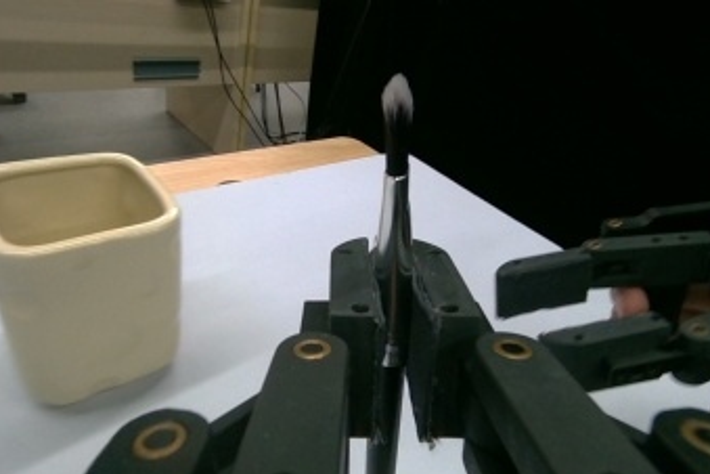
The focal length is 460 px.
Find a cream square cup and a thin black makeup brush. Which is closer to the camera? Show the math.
Cream square cup: pixel (76, 275), depth ≈ 19.2 cm
Thin black makeup brush: pixel (394, 179), depth ≈ 9.2 cm
Comparison: 9.2 < 19.2
Answer: thin black makeup brush
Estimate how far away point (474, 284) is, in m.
0.414
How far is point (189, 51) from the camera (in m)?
1.429
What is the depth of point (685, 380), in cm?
14.8
